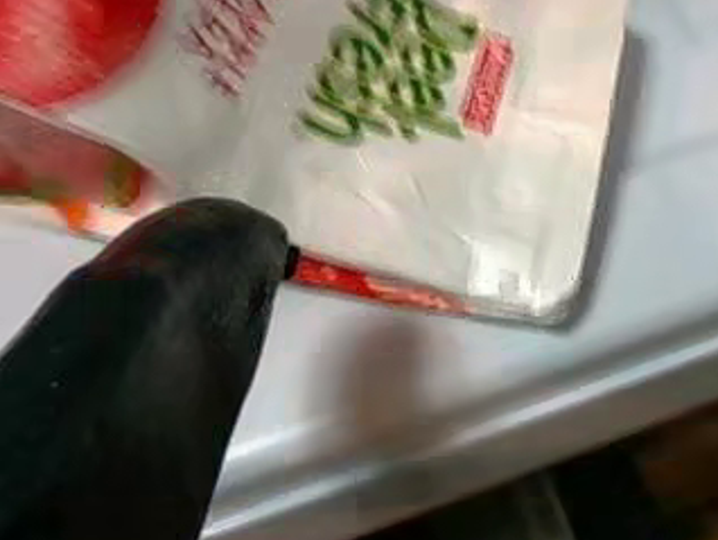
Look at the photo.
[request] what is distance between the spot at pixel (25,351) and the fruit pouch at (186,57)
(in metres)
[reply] 0.074 metres
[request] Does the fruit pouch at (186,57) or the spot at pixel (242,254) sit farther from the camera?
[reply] The fruit pouch at (186,57)
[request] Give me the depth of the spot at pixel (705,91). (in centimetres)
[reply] 16.2 centimetres
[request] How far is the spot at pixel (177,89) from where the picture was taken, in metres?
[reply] 0.135 metres
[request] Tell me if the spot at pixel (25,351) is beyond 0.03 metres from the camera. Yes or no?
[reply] Yes
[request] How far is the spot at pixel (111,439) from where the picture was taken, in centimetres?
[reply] 7.0 centimetres
